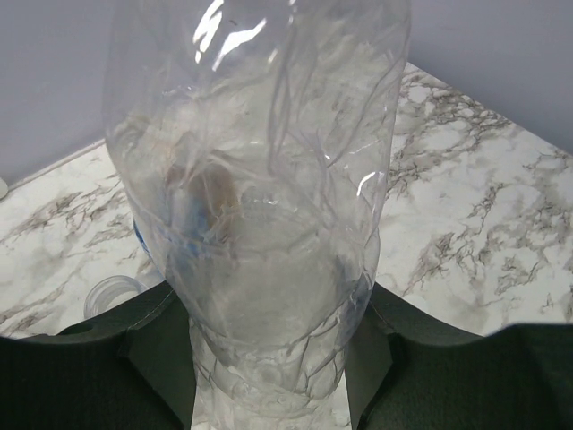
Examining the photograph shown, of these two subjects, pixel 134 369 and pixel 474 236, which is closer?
pixel 134 369

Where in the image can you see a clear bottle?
[260, 179]

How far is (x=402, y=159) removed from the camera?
590 millimetres

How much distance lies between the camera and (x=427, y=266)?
0.484 metres

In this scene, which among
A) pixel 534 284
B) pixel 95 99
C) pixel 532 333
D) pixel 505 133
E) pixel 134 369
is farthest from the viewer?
pixel 505 133

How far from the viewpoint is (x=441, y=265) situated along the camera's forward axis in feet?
1.593

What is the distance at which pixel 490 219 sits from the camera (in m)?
0.531

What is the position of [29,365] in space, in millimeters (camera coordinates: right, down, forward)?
(-35, 20, 47)

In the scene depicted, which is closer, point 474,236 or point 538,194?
point 474,236

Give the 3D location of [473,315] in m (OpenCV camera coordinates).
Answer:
(0.237, 0.124, 0.448)

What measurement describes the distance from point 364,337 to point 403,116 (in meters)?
0.633

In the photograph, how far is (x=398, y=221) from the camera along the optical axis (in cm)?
52.3

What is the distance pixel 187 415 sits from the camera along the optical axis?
10.9cm

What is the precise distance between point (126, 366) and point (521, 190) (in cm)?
64.7

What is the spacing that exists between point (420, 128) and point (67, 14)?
0.566 m

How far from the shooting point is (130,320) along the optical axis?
81 millimetres

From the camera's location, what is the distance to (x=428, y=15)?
0.702 m

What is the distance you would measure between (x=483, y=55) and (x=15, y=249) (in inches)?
33.50
